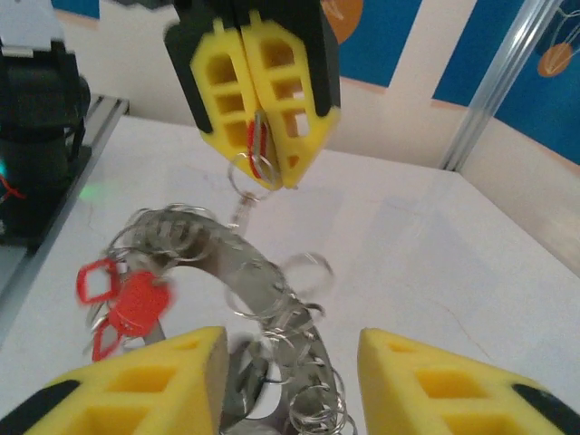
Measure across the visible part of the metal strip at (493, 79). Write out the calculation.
Physical size ~ 5.6 cm
Endpoints: (485, 74), (508, 88)
Size in the image = sqrt((508 - 485)**2 + (88 - 74)**2) = 27 px
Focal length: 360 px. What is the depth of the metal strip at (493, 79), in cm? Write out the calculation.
Distance from the camera = focal length * physical size / size in the image = 360 * 5.6 / 27 = 74.7 cm
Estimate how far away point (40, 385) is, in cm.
22.9
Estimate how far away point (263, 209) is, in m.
0.470
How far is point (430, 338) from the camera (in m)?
0.354
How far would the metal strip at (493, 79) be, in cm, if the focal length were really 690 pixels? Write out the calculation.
Distance from the camera = focal length * physical size / size in the image = 690 * 5.6 / 27 = 143.1 cm
